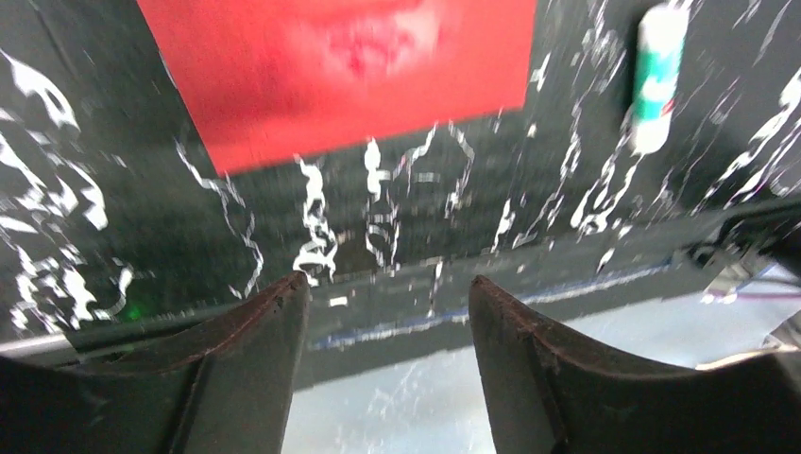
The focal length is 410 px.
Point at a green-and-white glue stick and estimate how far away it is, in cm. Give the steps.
Location: (663, 24)
Opposite edges: (636, 76), (675, 83)
Apparent size = √((675 - 636)² + (83 - 76)²) = 40 px
Physical size ≈ 2.1 cm
Distance from the camera = focal length × physical size / apparent size = 410 × 2.1 / 40 = 21.5 cm
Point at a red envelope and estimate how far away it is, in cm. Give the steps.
Location: (307, 76)
Opposite edges: (178, 87), (525, 87)
Apparent size = 525 - 178 = 347 px
Physical size ≈ 16.8 cm
Distance from the camera = focal length × physical size / apparent size = 410 × 16.8 / 347 = 19.9 cm
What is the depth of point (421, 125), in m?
0.21
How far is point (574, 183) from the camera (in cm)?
28.3
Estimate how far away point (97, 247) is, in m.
0.21
